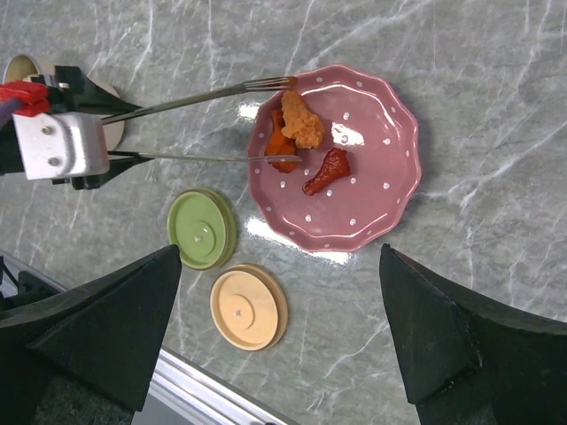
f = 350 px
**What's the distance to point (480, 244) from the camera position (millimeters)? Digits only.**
327

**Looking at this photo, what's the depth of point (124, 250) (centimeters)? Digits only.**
56.7

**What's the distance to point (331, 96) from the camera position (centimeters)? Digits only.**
37.1

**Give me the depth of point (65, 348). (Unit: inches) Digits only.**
2.9

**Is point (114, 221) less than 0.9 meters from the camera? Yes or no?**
Yes.

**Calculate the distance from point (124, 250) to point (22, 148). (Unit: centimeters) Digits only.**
37.2

